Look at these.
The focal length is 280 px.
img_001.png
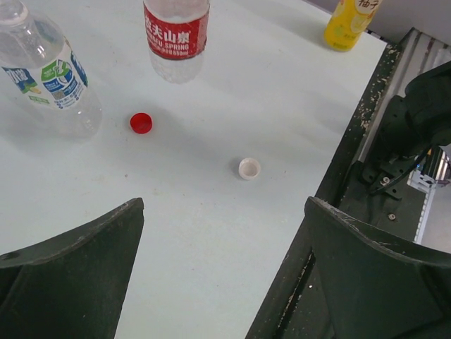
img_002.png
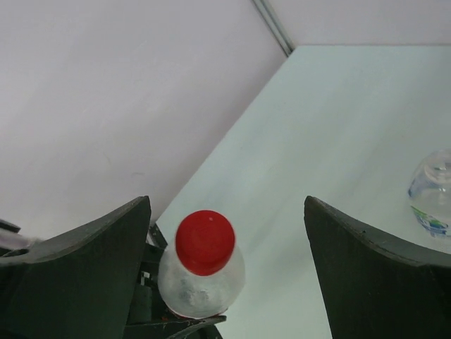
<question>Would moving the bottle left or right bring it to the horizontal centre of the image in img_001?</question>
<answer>right</answer>
